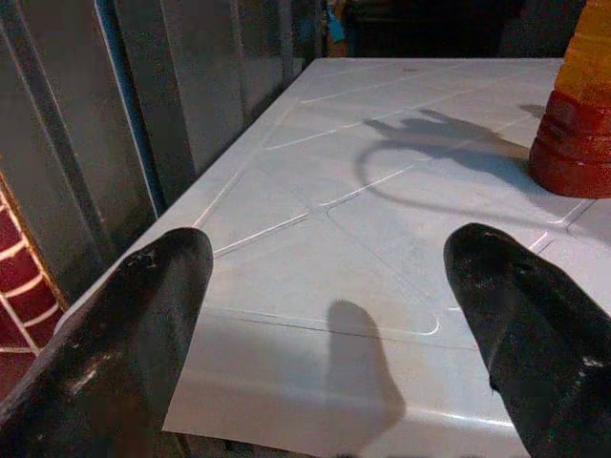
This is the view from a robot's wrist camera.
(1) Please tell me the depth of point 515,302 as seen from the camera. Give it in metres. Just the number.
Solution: 0.075
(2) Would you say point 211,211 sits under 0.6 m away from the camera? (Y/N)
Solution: Y
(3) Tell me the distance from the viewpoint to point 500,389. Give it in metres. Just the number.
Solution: 0.078
